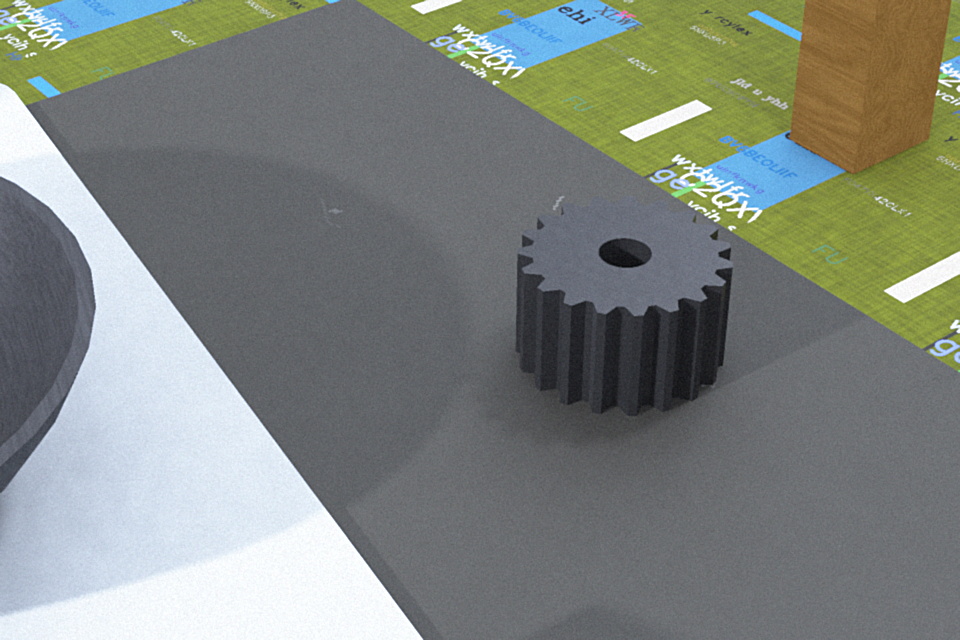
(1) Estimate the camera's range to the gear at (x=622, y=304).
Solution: 0.357 m
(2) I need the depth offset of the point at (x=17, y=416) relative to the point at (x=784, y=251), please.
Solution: -1.521 m
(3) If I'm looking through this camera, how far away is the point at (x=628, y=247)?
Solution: 0.376 m
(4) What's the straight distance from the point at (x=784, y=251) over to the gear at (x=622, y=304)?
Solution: 1.528 m
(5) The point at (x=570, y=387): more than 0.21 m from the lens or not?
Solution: Yes
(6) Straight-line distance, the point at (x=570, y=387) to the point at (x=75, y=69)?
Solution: 1.870 m
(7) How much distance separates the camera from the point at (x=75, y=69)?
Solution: 2.152 m
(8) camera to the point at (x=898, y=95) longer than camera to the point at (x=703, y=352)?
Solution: Yes
